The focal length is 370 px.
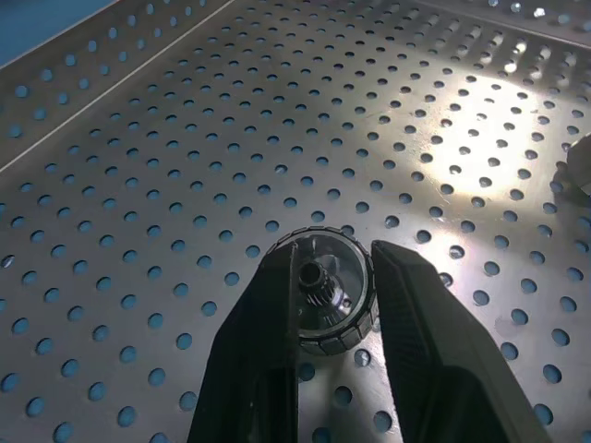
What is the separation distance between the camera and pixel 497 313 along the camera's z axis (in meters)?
0.148

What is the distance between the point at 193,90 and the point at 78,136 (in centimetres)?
7.3

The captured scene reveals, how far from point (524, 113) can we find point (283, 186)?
148 mm

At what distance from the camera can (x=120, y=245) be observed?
0.175 m

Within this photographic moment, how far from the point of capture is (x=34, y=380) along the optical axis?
0.144 metres

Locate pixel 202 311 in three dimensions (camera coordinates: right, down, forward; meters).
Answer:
(-0.039, 0.038, 0.155)

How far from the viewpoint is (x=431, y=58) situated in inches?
9.51

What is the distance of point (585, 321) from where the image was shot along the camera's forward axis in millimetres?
145

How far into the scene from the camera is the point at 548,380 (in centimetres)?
13.5

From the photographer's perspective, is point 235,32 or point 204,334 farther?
point 235,32

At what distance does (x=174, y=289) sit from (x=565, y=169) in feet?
0.669

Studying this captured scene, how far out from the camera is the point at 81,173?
0.656 ft

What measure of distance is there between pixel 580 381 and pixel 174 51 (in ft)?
0.925

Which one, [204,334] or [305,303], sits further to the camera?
[204,334]

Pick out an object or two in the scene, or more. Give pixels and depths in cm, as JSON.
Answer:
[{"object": "metal roller", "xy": [325, 293], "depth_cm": 10.2}]

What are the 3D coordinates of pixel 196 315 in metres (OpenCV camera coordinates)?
(-0.042, 0.039, 0.154)

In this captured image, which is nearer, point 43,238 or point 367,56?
point 43,238

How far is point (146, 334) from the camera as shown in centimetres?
15.1
